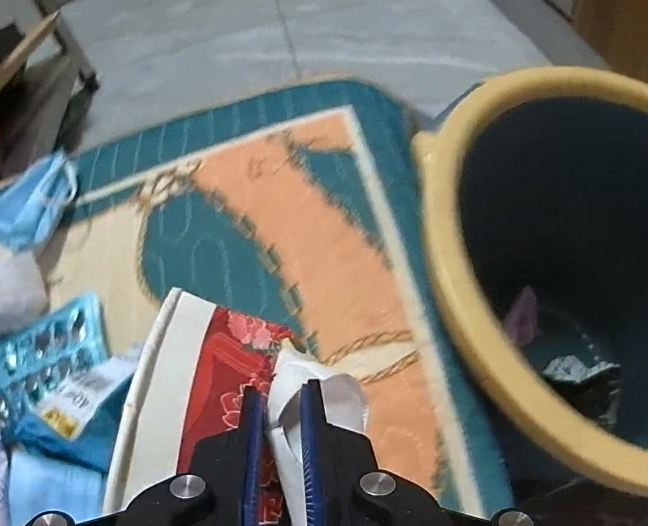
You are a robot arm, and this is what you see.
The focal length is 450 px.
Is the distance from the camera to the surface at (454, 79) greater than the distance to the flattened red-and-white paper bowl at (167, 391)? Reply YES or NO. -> YES
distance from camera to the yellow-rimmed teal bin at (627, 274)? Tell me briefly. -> Roughly 34.0 centimetres.
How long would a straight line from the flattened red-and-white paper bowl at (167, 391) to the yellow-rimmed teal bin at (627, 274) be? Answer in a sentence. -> It's about 38.6 centimetres.
